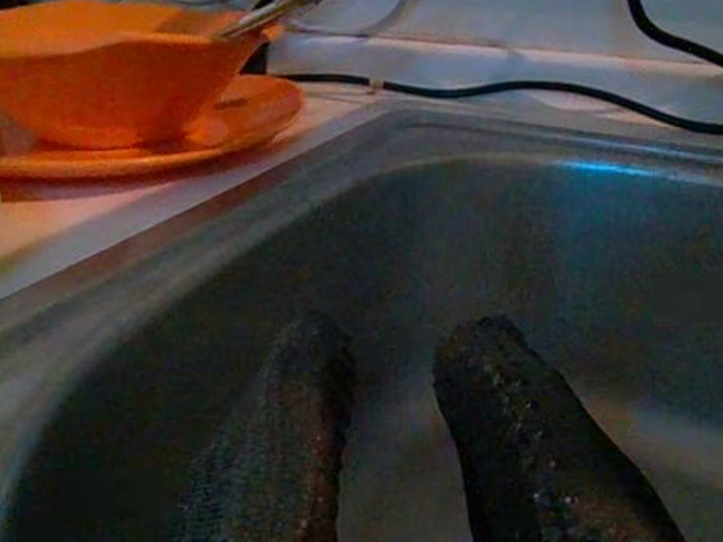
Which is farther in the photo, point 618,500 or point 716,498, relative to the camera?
point 716,498

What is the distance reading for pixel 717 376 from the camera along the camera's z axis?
32.9 centimetres

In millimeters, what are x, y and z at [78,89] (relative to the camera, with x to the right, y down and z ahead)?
(-119, -76, 258)

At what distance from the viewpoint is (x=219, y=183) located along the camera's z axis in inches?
10.86

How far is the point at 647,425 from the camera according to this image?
0.347 metres

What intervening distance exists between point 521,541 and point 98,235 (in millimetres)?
201

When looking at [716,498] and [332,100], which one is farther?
[332,100]

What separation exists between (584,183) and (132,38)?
227mm

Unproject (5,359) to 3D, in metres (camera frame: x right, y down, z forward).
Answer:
(-0.090, 0.023, 0.154)

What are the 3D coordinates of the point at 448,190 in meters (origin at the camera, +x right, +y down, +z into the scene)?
(0.046, -0.043, 0.324)

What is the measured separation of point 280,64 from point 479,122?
190 millimetres

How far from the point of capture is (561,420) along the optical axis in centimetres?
7.0

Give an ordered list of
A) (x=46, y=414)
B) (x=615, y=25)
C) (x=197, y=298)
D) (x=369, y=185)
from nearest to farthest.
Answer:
(x=46, y=414), (x=197, y=298), (x=369, y=185), (x=615, y=25)

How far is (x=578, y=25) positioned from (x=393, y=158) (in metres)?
0.155

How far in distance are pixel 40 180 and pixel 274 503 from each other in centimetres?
25.1

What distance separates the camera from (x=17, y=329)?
0.543 feet

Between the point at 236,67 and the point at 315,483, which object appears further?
the point at 236,67

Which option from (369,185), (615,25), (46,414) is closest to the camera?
(46,414)

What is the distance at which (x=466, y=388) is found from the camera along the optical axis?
8.4 cm

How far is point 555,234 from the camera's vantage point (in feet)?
1.092

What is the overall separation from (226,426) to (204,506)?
0.011m

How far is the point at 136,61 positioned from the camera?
0.826 ft

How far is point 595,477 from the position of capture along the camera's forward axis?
0.205 ft
